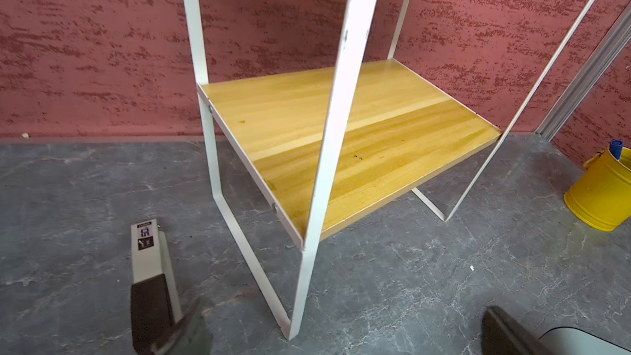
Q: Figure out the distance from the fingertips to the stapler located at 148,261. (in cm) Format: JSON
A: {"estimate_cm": 25.1}
